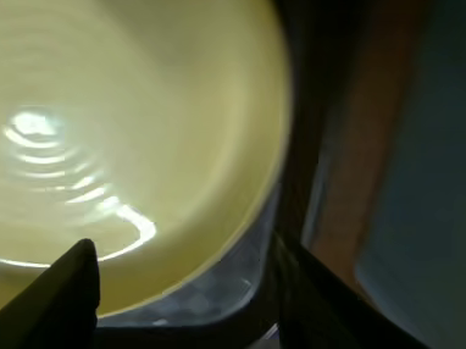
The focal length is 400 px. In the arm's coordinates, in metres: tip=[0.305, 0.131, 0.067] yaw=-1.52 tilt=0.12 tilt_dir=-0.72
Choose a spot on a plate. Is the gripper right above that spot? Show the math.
Plate: pixel (35, 93)
Spot straight below the gripper: (163, 148)
Offset right in the picture: about -0.050 m
Offset up in the picture: about 0.025 m
Picture right, in the arm's axes = (cos(yaw), sin(yaw)) = (cos(-1.52), sin(-1.52)) = (0.051, -0.999)
Picture up, in the arm's axes = (-sin(yaw), cos(yaw)) = (0.999, 0.051)
Move = offset right * picture right + offset up * picture up = -0.050 * (0.051, -0.999) + 0.025 * (0.999, 0.051) = (0.022, 0.051) m
Goal = tip + move = (0.305, 0.131) + (0.022, 0.051) = (0.327, 0.182) m
Distance to move = sqrt(0.022^2 + 0.051^2) = 0.056 m
Lined up (within 0.02 m)? 0.056 >= 0.02, so no
